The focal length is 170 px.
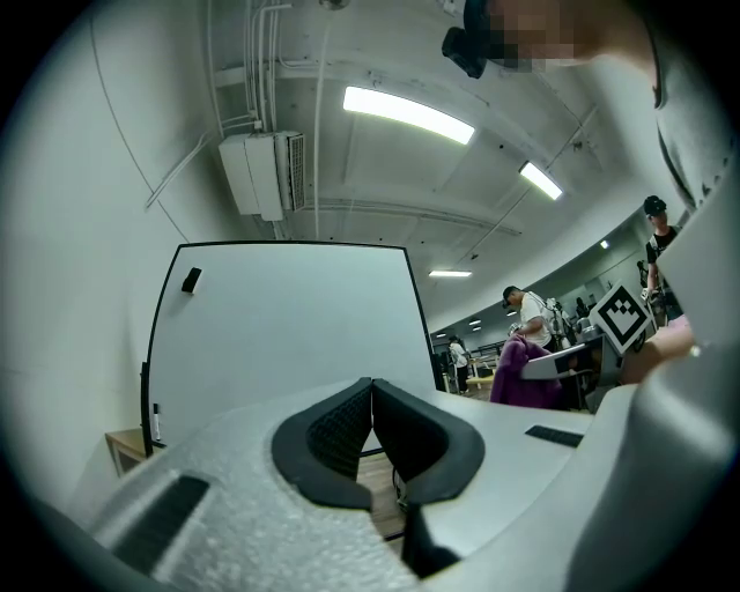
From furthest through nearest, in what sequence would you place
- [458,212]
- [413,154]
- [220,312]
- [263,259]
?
[458,212] > [413,154] > [263,259] > [220,312]

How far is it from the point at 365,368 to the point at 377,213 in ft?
8.596

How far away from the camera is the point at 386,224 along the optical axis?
10.729 feet

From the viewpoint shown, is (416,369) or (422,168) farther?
(422,168)

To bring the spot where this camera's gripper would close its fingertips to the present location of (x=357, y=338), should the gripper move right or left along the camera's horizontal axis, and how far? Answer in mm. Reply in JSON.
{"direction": "left", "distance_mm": 59}

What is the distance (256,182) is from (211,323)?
1614mm

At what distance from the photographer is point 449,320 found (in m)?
5.579

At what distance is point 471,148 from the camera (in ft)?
5.867

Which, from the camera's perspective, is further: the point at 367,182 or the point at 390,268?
the point at 367,182

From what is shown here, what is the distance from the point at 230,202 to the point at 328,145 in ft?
4.722

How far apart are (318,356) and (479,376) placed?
2289mm

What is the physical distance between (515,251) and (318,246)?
4959 mm

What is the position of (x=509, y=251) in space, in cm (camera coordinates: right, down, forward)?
(363.5, -109.4, 381.6)

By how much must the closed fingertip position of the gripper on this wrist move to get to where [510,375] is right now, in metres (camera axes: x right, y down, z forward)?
(0.178, 0.057, 0.073)

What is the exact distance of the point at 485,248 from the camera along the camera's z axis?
13.382 ft

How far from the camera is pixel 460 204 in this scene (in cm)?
274.9

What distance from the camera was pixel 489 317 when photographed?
472.1 centimetres

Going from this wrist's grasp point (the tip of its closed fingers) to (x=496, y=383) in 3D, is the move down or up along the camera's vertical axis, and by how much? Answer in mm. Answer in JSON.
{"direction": "down", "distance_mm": 70}

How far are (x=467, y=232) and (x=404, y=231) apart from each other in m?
1.471

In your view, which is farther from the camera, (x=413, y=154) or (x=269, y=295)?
(x=413, y=154)

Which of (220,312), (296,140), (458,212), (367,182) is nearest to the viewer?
(220,312)

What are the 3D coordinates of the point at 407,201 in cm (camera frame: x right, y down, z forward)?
(59.6, -148.6, 261.3)

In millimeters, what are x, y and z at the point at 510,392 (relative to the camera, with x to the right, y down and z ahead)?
(195, 140, 186)

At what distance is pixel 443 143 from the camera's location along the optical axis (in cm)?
175.9

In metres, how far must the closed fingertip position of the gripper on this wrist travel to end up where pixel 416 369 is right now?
0.643

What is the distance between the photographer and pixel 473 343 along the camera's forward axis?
5.272m

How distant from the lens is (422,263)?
4670 millimetres
